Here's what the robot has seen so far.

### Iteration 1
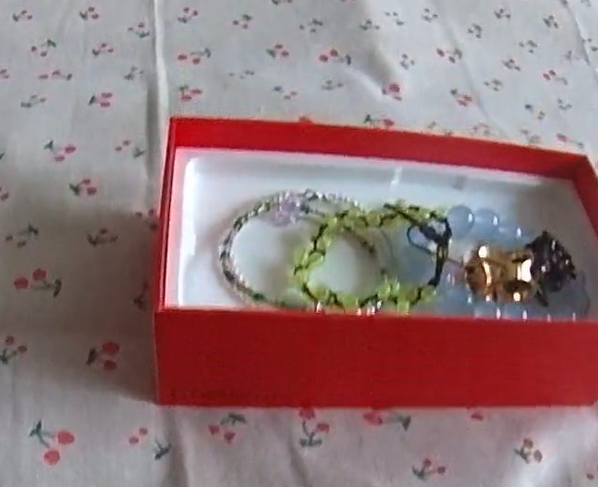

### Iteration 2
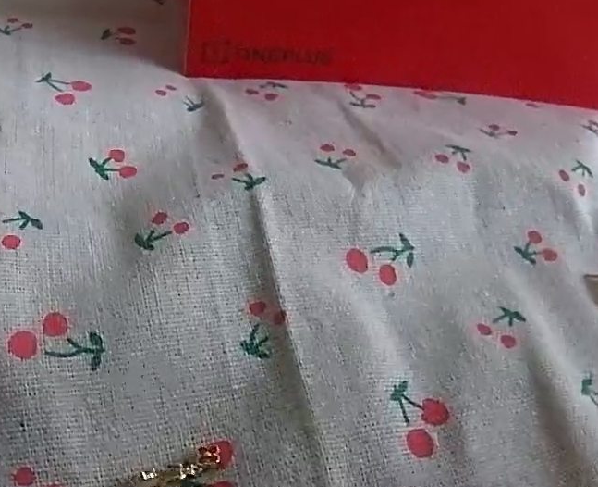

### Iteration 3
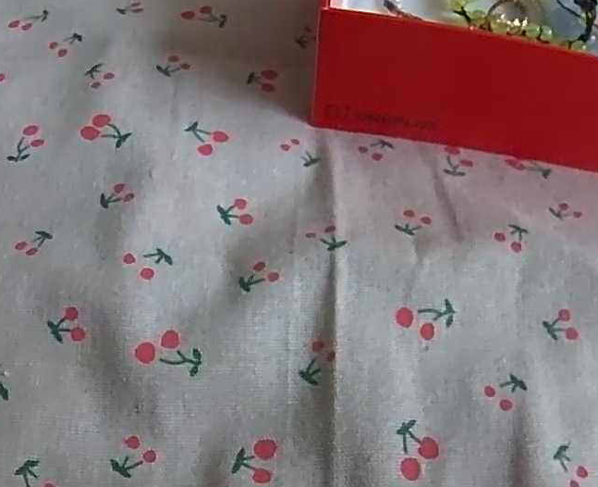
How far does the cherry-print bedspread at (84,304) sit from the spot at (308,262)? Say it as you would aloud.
Seven centimetres
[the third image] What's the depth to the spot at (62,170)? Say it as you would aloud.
Twenty-three centimetres
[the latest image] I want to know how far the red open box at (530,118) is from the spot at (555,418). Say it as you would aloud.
Eleven centimetres
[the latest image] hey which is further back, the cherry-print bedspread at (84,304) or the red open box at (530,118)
The red open box
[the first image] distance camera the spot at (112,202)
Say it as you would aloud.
Twenty-nine centimetres
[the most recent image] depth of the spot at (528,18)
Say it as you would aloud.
Twenty-four centimetres
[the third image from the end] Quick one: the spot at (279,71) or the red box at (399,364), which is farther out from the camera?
The spot at (279,71)
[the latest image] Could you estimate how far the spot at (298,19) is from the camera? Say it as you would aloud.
Twenty-eight centimetres
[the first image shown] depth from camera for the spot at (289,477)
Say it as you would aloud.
Twenty-two centimetres
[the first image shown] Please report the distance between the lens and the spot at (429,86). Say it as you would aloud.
Thirty-nine centimetres
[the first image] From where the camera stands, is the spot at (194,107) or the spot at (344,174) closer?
The spot at (344,174)
